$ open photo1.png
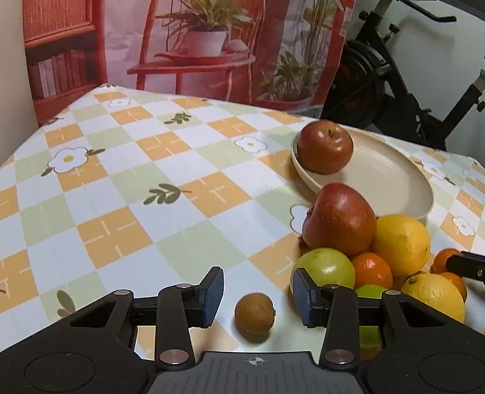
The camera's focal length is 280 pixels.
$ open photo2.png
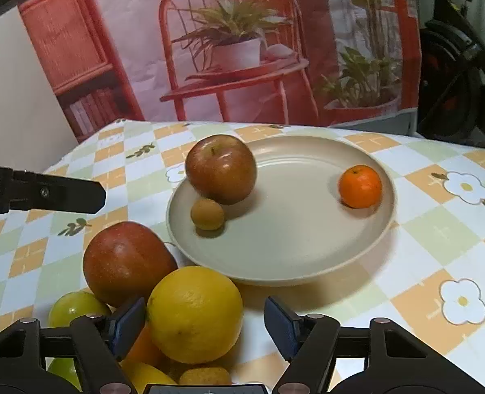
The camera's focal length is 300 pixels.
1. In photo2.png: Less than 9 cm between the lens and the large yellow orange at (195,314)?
No.
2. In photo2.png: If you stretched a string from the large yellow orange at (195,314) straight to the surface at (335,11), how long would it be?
Approximately 98.2 cm.
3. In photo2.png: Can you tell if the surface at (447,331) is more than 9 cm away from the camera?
Yes.
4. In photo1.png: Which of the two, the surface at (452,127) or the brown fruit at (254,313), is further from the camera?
The surface at (452,127).
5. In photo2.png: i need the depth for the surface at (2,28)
Approximately 72.7 cm.
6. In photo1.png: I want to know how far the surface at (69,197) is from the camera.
Approximately 25.1 cm.
